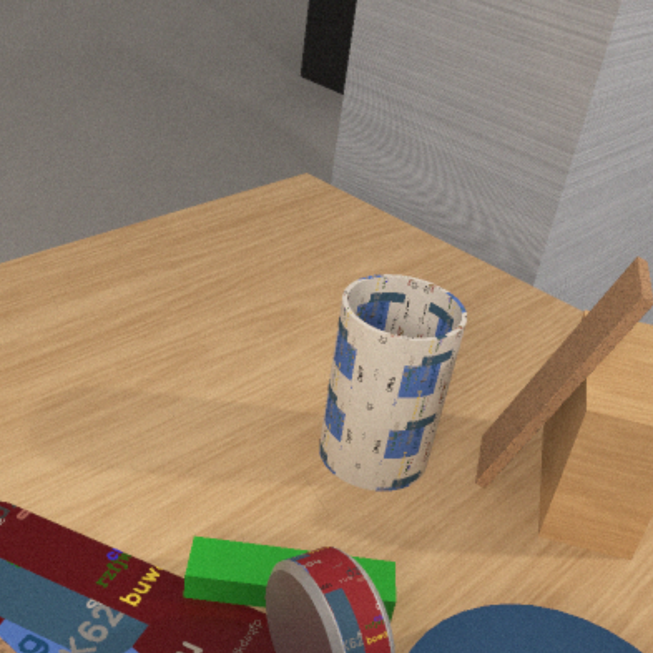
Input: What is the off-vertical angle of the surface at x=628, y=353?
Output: roughly 90°
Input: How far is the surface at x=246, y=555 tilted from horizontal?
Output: roughly 0°
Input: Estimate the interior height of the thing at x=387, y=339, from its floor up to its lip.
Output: roughly 12.4 cm
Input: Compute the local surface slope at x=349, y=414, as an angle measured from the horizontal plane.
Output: roughly 90°
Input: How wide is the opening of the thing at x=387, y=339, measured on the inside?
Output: roughly 7.8 cm
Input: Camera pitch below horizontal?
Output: roughly 32°
